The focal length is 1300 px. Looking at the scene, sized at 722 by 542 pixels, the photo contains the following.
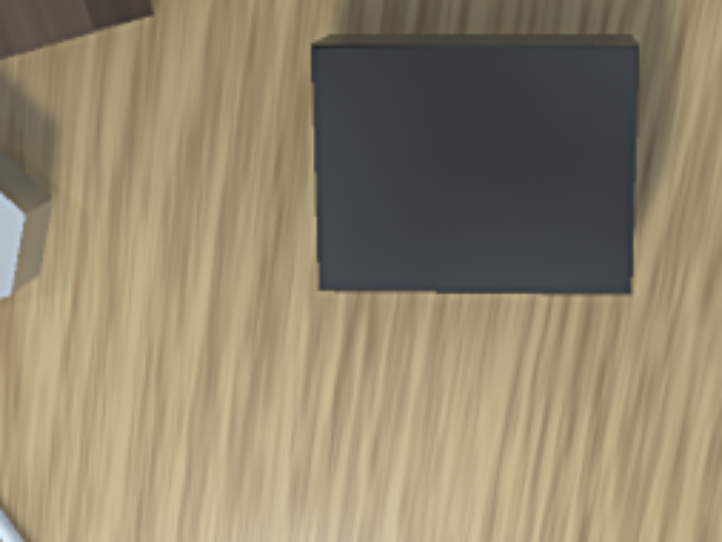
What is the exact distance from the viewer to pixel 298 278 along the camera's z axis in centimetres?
29.6

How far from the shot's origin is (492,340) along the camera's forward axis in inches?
11.57

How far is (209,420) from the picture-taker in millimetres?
308

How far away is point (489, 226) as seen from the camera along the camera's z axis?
0.854ft

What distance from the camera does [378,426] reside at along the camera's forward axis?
0.303 meters

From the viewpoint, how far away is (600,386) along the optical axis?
11.55 inches

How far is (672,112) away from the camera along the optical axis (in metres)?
0.275

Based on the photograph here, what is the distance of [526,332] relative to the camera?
0.292m

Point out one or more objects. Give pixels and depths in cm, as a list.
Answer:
- box (475, 164): 25.8 cm
